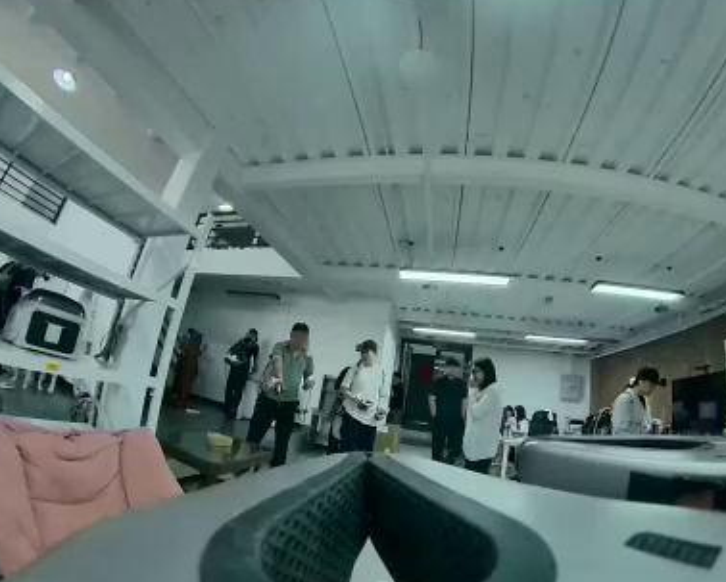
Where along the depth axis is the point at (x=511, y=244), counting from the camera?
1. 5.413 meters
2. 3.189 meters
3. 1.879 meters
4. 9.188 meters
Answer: 2
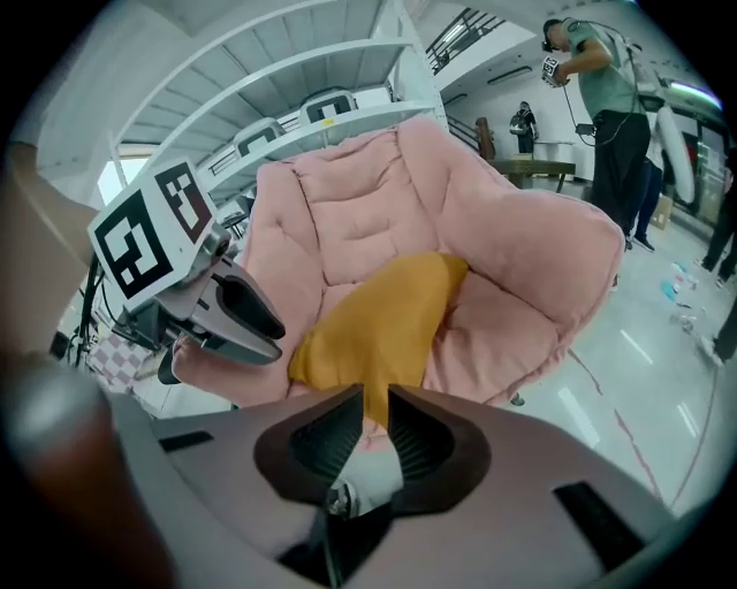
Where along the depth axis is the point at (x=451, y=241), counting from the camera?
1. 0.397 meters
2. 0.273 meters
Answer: 1
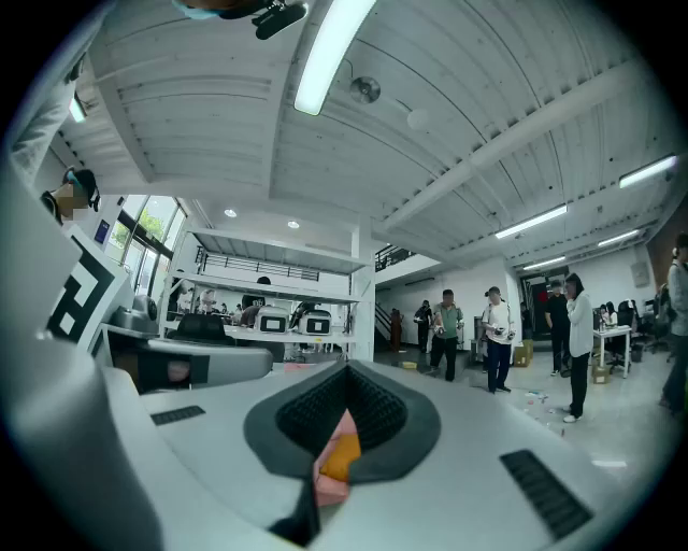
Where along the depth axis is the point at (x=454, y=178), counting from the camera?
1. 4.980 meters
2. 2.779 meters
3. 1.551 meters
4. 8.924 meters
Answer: 3
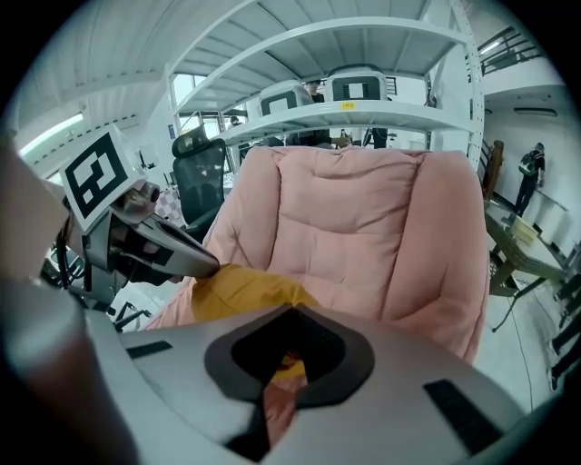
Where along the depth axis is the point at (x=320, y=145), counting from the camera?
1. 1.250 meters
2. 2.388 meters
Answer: 1
